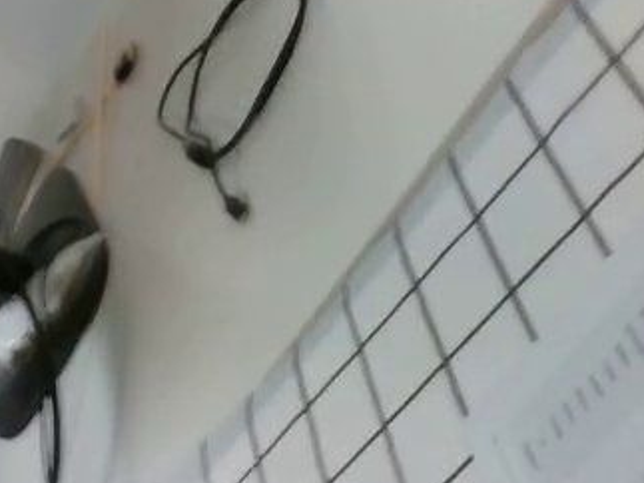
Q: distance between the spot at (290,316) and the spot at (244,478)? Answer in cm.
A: 7.7 cm.
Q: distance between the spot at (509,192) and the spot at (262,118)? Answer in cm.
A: 23.2 cm.
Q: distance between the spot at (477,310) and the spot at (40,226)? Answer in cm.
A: 50.2 cm.
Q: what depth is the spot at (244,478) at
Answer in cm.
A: 53.3 cm.
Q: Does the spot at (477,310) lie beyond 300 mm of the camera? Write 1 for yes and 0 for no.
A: 1
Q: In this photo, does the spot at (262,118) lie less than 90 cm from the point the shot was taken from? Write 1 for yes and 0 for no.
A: 1
